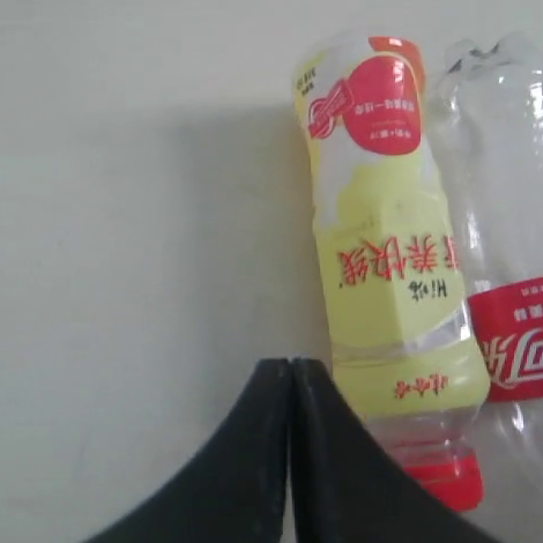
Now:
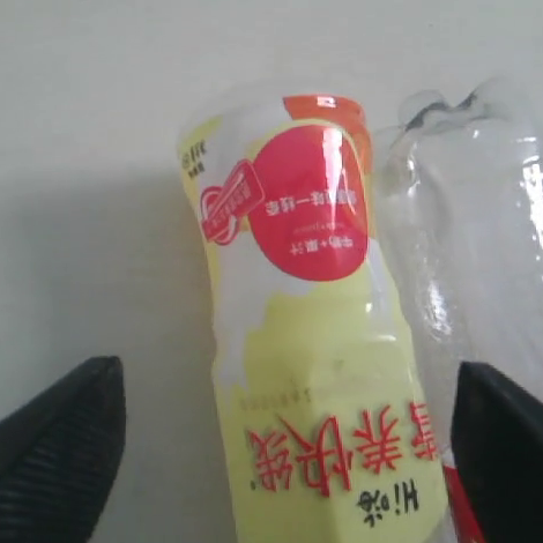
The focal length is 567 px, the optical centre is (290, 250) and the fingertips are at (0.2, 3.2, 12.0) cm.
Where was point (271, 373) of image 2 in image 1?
[356, 211]
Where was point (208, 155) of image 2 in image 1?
[317, 77]
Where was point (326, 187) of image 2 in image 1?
[394, 97]
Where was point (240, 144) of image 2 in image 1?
[339, 68]
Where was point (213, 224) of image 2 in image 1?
[317, 125]
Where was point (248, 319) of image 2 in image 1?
[341, 182]
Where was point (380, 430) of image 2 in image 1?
[424, 248]
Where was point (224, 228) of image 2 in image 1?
[326, 125]
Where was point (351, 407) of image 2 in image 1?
[406, 232]
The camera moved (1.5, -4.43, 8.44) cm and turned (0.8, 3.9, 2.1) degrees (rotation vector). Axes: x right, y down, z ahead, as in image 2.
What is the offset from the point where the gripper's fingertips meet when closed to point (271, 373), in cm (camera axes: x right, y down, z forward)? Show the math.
Match in image 1: (356, 211)
Lens distortion: small
Corrected for the turn = (356, 211) rotated by (-0.8, -3.9, -2.1) degrees = (316, 217)
Parallax in y = 217 - 373 = -156 px
Pixels from centre = 217 - 250 = -33 px
Depth = (focal length * move down - pixels from centre * move ahead) / parallax = (567 * (-4.43) - (-33) * 8.44) / (-156) = (-2511.81 - (-278.52)) / (-156) = -2233.29 / (-156) = 14.3 cm
Right of the camera = (x - centre x) * depth / focal length = (271 - 290) * 14.3 / 567 = -0.5 cm
Down from the camera = (y - centre y) * depth / focal length = (373 - 250) * 14.3 / 567 = 3.1 cm
From the fingertips = (right, down, depth) - fingertips = (-0.5, 3.1, 14.3) - (0.2, 3.2, 12.0) = (-0.7, -0.1, 2.3) cm
Would closing now pinch that exact spot? no
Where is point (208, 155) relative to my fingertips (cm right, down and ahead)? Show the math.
Match in image 1: (317, 77)
Lens distortion: small
Corrected for the turn = (317, 77) rotated by (-0.8, -3.9, -2.1) degrees = (272, 86)
Parallax in y = 86 - 155 = -69 px
Pixels from centre = 86 - 250 = -164 px
Depth = (focal length * move down - pixels from centre * move ahead) / parallax = (567 * (-4.43) - (-164) * 8.44) / (-69) = (-2511.81 - (-1384.16)) / (-69) = -1127.65 / (-69) = 16.3 cm
Right of the camera = (x - centre x) * depth / focal length = (208 - 290) * 16.3 / 567 = -2.4 cm
Down from the camera = (y - centre y) * depth / focal length = (155 - 250) * 16.3 / 567 = -2.7 cm
From the fingertips = (right, down, depth) - fingertips = (-2.4, -2.7, 16.3) - (0.2, 3.2, 12.0) = (-2.6, -5.9, 4.3) cm
Would closing now pinch that exact spot? no
